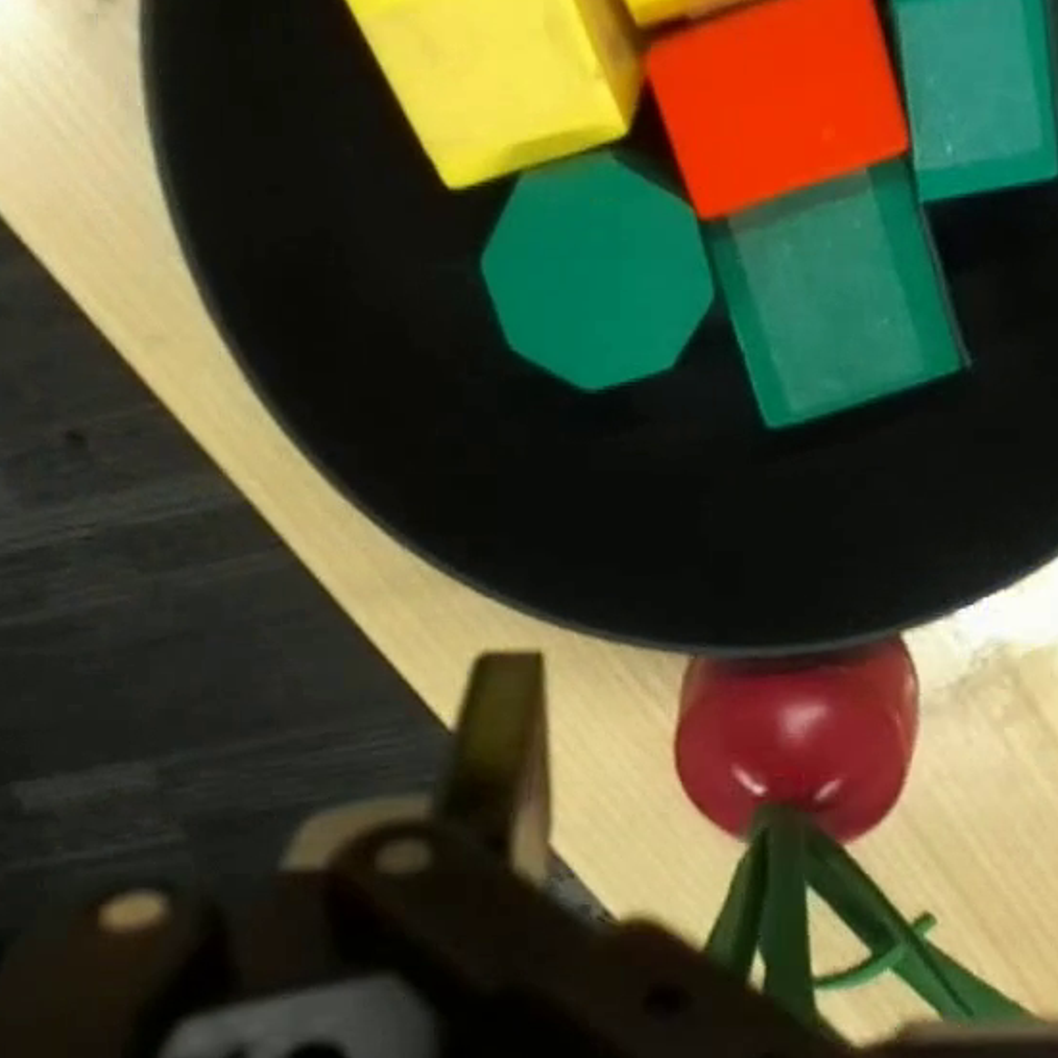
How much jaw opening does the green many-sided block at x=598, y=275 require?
0.036 meters
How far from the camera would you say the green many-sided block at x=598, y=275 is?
0.232 meters
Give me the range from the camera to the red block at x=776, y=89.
0.218 meters
